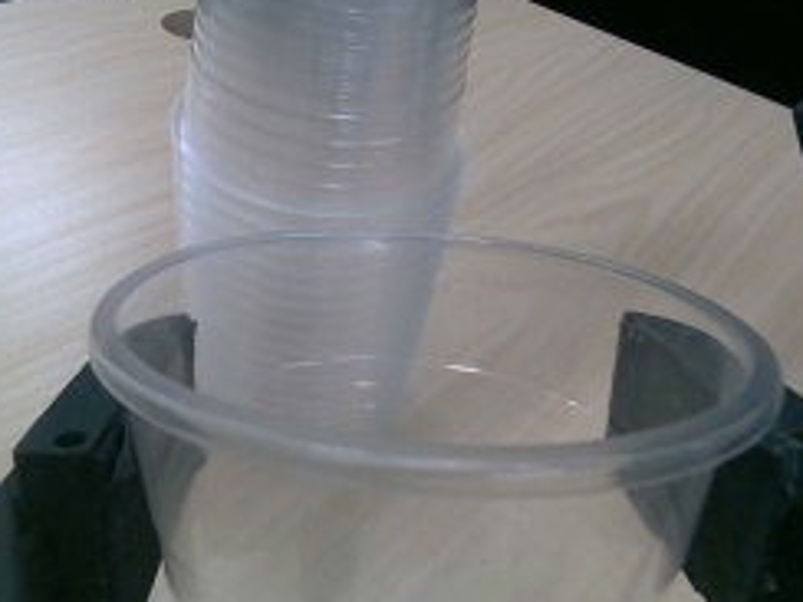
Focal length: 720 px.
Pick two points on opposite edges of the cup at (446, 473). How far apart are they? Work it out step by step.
True span ≈ 5.5 cm
Opposite edges: (143, 473), (709, 473)
Apparent span = 709 - 143 = 566 px
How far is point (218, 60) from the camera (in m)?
0.14
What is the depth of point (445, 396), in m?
0.14
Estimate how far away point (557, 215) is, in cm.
32.7
